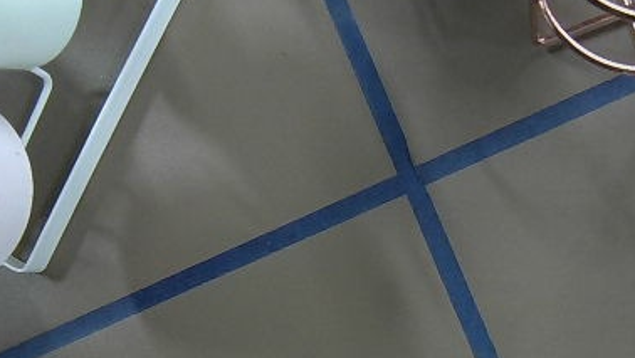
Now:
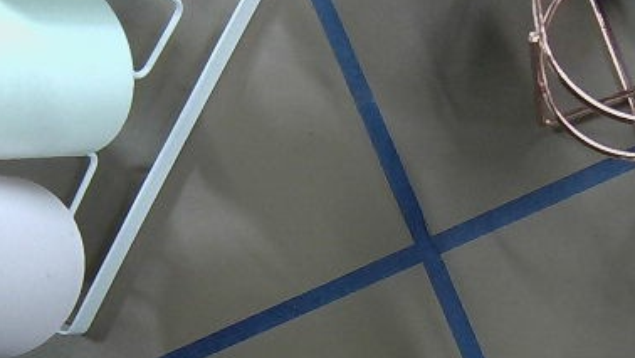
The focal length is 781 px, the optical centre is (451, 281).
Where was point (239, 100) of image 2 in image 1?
[206, 17]
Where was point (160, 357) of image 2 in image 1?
[124, 297]
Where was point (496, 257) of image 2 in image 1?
[485, 189]
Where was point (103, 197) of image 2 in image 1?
[60, 124]
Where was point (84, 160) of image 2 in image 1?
[37, 81]
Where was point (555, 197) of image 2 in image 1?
[549, 123]
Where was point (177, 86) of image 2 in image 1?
[138, 4]
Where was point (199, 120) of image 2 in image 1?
[162, 39]
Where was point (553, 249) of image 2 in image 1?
[547, 180]
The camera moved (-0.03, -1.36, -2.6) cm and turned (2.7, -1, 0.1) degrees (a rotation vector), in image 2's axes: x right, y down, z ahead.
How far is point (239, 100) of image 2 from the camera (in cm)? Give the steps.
Same point in image 1: (206, 17)
Lens distortion: small
Corrected for the turn = (206, 17) rotated by (-2.7, 1, -0.1) degrees = (224, 59)
Disparity in y = 59 − 100 = -41 px
Pixels from centre = 59 − 281 = -222 px
Depth = (focal length × move down − pixels from centre × move ahead) ÷ disparity = (781 × (-1.36) − (-222) × (-2.6)) ÷ (-41) = (-1062.16 − 577.2) ÷ (-41) = -1639.36 ÷ (-41) = 40.0 cm
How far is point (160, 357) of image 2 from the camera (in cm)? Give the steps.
Same point in image 1: (124, 297)
Lens distortion: small
Corrected for the turn = (124, 297) rotated by (-2.7, 1, -0.1) degrees = (139, 334)
Disparity in y = 334 − 357 = -23 px
Pixels from centre = 334 − 281 = 53 px
Depth = (focal length × move down − pixels from centre × move ahead) ÷ disparity = (781 × (-1.36) − 53 × (-2.6)) ÷ (-23) = (-1062.16 − (-137.8)) ÷ (-23) = -924.36 ÷ (-23) = 40.2 cm
